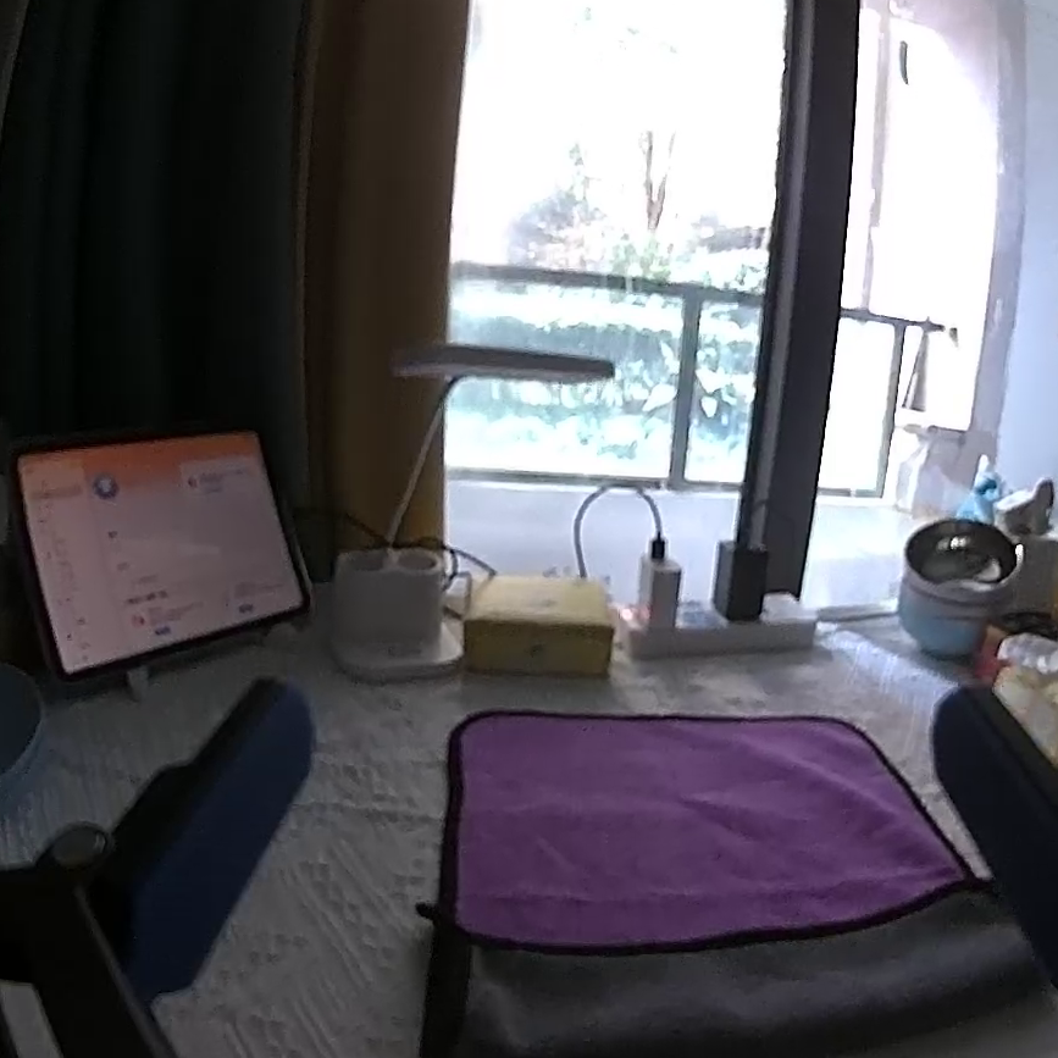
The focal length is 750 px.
width of the yellow box, in centimeters?
Answer: 11.7 centimetres
Looking at this photo, what's the depth of the white desk lamp, in centimeters?
Answer: 57.8 centimetres
How far away from the viewer does the tablet sit, in centimeters?
Answer: 49.4 centimetres
